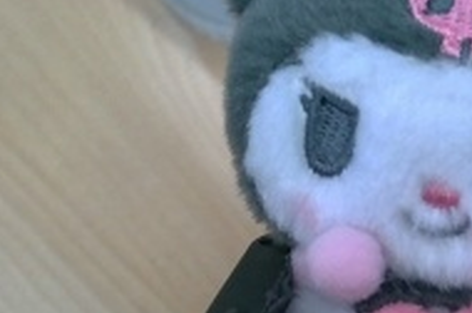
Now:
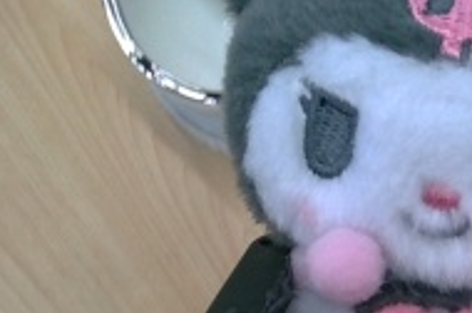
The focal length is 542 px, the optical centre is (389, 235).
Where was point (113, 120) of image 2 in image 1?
[109, 15]
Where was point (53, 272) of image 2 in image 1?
[60, 166]
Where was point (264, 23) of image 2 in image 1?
moved
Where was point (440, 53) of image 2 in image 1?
moved
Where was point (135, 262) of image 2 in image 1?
[143, 153]
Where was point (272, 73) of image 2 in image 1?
moved
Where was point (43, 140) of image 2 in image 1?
[38, 37]
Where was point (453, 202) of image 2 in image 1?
moved
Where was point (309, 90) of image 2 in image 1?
moved
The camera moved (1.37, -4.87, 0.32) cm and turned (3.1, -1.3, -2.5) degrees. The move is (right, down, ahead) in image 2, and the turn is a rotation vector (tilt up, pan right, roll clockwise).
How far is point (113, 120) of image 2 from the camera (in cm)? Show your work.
Same point in image 1: (109, 15)
Lens distortion: small
With the camera's turn undone = (109, 15) rotated by (-3.1, 1.3, 2.5) degrees = (139, 39)
Shift in y = 39 - 120 = -81 px
Pixels from centre = 39 - 235 = -196 px
Depth = (focal length · move down - pixels from centre · move ahead) / shift = (542 · (-4.87) - (-196) · 0.32) / (-81) = (-2639.54 - (-62.72)) / (-81) = -2576.82 / (-81) = 31.8 cm
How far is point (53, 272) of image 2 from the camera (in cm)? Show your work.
Same point in image 1: (60, 166)
Lens distortion: small
With the camera's turn undone = (60, 166) rotated by (-3.1, 1.3, 2.5) degrees = (81, 183)
Shift in y = 183 - 272 = -89 px
Pixels from centre = 183 - 235 = -52 px
Depth = (focal length · move down - pixels from centre · move ahead) / shift = (542 · (-4.87) - (-52) · 0.32) / (-89) = (-2639.54 - (-16.64)) / (-89) = -2622.9 / (-89) = 29.5 cm
